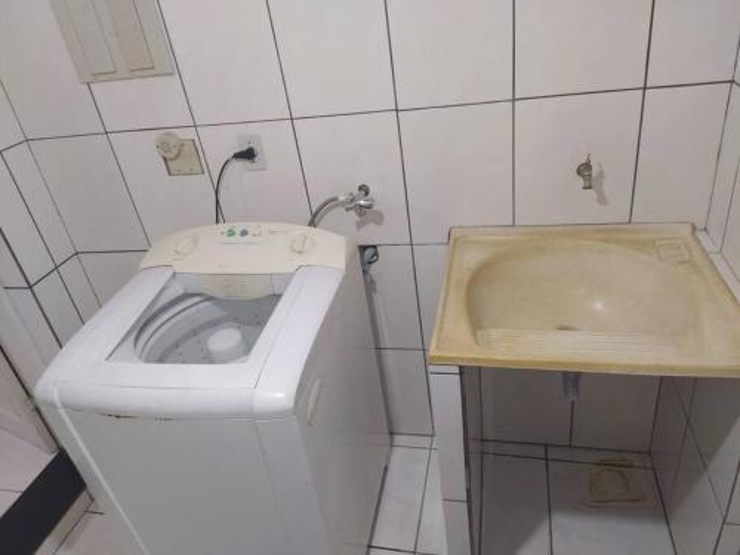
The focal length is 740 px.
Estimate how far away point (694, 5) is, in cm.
157.9
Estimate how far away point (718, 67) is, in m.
1.623
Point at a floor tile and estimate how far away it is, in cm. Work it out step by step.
Position in the image: (598, 456)
Edge pixels: (548, 452), (650, 461)
Size in pixels = √((650 - 548)² + (461 - 452)²) = 102 px
Physical size ≈ 31.2 cm
Distance from the camera = focal length × physical size / size in pixels = 740 × 31.2 / 102 = 226.4 cm
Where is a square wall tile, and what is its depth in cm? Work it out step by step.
Position in the image: (678, 153)
Edge pixels: (663, 221), (694, 86)
Size in pixels = √((694 - 663)² + (221 - 86)²) = 139 px
Physical size ≈ 32.4 cm
Distance from the camera = focal length × physical size / size in pixels = 740 × 32.4 / 139 = 172.5 cm
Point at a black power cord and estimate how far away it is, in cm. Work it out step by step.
Position in the image: (236, 156)
Edge pixels: (216, 222), (247, 147)
Size in pixels = √((247 - 216)² + (222 - 147)²) = 81 px
Physical size ≈ 21.5 cm
Distance from the camera = focal length × physical size / size in pixels = 740 × 21.5 / 81 = 196.4 cm
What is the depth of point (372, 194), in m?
1.944
